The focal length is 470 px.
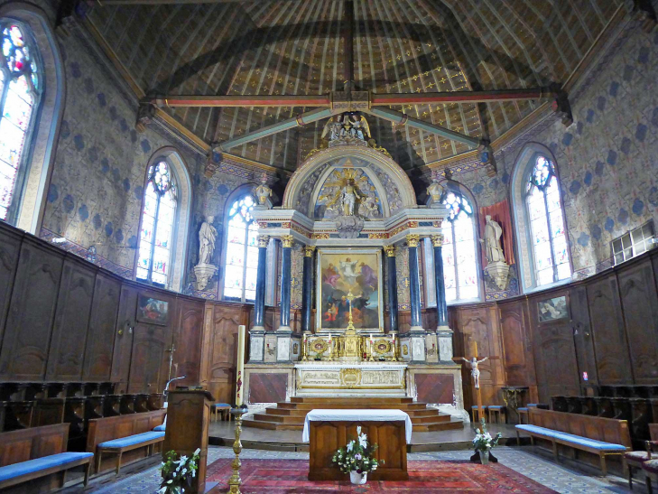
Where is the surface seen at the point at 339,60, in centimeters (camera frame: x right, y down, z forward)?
(38, -647, 1625)

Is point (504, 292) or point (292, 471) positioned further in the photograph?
point (504, 292)

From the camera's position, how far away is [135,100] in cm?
1261

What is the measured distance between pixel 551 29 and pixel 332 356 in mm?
10781

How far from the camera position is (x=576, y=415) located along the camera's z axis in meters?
8.25

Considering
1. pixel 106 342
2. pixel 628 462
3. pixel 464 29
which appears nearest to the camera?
pixel 628 462

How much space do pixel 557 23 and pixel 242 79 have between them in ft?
31.0

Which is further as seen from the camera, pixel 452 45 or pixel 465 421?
pixel 452 45

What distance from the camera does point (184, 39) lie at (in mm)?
13379

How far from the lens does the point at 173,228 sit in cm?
1452

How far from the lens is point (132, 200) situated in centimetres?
1247

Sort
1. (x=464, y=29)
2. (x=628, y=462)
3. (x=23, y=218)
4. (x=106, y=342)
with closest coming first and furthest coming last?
(x=628, y=462) → (x=23, y=218) → (x=106, y=342) → (x=464, y=29)

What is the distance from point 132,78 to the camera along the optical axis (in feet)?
39.8

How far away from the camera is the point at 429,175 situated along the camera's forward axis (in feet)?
54.9

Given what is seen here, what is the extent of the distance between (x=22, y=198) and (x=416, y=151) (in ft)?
40.2

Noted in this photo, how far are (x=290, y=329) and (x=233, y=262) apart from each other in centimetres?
320

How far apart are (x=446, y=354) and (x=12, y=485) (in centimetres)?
1104

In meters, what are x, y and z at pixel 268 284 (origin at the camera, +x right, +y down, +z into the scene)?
(-2.06, 1.26, 15.97)

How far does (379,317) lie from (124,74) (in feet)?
32.9

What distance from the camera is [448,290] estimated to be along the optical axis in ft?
52.1

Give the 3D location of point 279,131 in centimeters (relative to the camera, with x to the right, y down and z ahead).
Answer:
(-163, -379, 1540)

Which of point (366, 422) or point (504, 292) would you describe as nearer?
point (366, 422)

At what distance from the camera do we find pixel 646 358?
918cm
